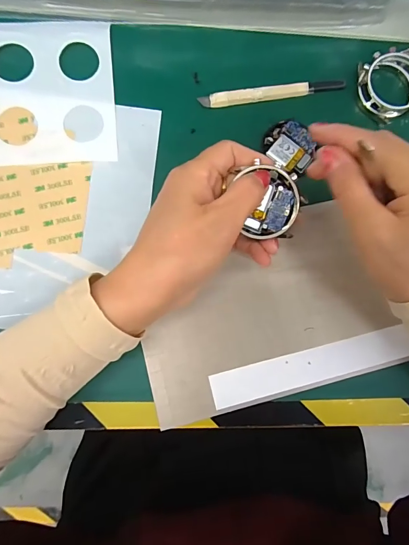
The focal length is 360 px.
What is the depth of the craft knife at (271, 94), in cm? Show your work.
Edge pixels: (199, 103), (345, 84)
Real span across the view ≈ 11.3 cm
Span in the image = √((345 - 199)² + (103 - 84)²) = 147 px
Depth = focal length · real span / span in the image = 360 · 11.3 / 147 = 27.7 cm
